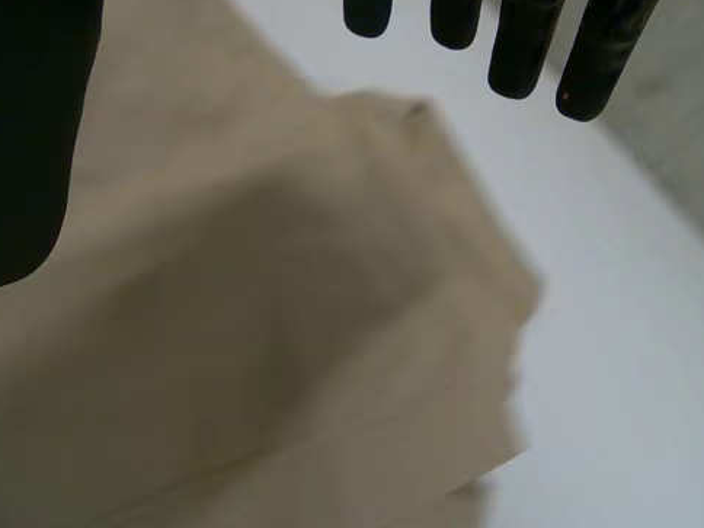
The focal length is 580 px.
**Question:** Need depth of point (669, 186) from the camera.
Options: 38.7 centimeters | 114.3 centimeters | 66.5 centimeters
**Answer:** 66.5 centimeters

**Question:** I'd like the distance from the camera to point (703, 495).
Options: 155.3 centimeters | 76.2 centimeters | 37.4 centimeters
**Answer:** 37.4 centimeters

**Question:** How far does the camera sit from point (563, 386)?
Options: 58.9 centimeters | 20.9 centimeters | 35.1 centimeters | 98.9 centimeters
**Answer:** 35.1 centimeters

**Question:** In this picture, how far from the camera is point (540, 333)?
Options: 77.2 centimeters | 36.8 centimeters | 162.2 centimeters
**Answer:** 36.8 centimeters

